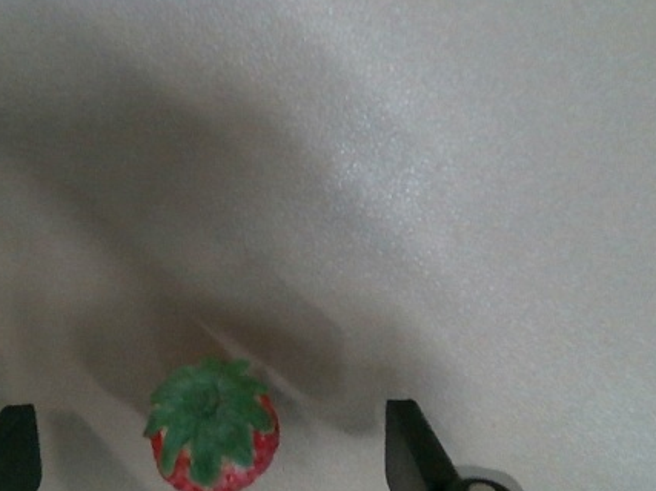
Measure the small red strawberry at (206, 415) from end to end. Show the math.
Physical span ≈ 2.8 cm
Edges: (187, 366), (237, 490)
Span in the image = sqrt((237 - 187)^2 + (490 - 366)^2) = 134 px
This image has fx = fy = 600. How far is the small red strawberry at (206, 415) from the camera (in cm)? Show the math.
Depth = focal length * physical span / span in the image = 600 * 2.8 / 134 = 12.5 cm
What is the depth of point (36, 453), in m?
0.147
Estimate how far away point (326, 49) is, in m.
0.135
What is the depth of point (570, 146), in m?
0.141
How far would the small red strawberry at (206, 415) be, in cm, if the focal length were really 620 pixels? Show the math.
Depth = focal length * physical span / span in the image = 620 * 2.8 / 134 = 13.0 cm
